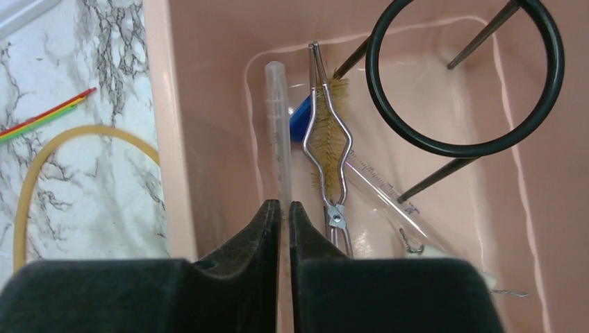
**After a horizontal flip of the picture, which one should I tell a viewer is the rightmost, the curved tan rubber tube at (85, 130) or the thin silver rod at (477, 41)?**
the curved tan rubber tube

**To widen the gap between the curved tan rubber tube at (85, 130) and the thin silver rod at (477, 41), which way in the picture should the curved tan rubber tube at (85, 130) be slid, left or right?**
left

**Considering only the thin silver rod at (477, 41) and the curved tan rubber tube at (85, 130), is the thin silver rod at (477, 41) in the background or the foreground?**
the foreground

**If a depth map placed the curved tan rubber tube at (85, 130) at the distance where the thin silver rod at (477, 41) really is, would the mapped distance for the curved tan rubber tube at (85, 130) be too low or too high?**
too low

